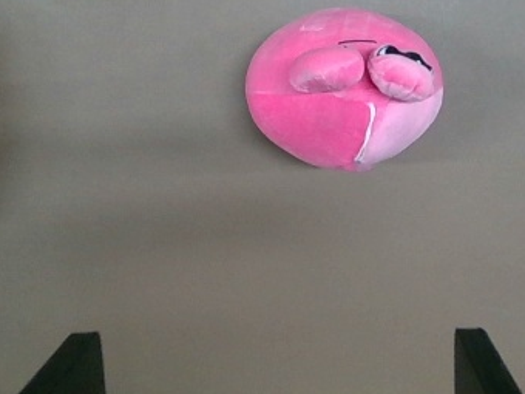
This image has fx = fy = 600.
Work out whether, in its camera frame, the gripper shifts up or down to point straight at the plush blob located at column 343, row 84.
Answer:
Up.
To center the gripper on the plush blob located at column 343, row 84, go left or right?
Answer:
Right.
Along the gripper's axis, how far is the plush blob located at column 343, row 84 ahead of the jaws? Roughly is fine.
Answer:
313mm.
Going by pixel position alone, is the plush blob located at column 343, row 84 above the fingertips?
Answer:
Yes.
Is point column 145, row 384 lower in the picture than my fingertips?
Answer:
Yes.
